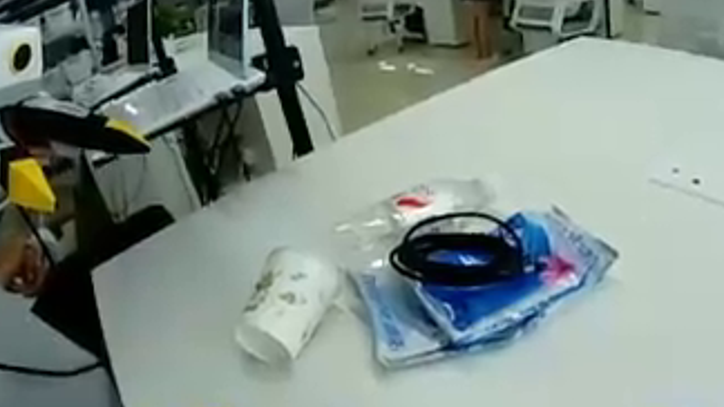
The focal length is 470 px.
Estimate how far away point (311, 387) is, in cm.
33.7
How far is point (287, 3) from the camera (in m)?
2.774
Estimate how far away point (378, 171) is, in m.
0.636
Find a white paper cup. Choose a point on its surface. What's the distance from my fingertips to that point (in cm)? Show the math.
Where the fingertips would meet: at (462, 401), depth ≈ 12.8 cm
White paper cup: at (298, 285), depth ≈ 36.1 cm
Ahead = object depth - fingertip depth = 36.1 - 12.8 = 23.3 cm
Right of the fingertips ≈ -11.0 cm
Down from the fingertips ≈ 0.5 cm
Total distance = √(ahead² + right² + down²) = √(23.3² + (-11.0)² + 0.5²) = 25.8 cm
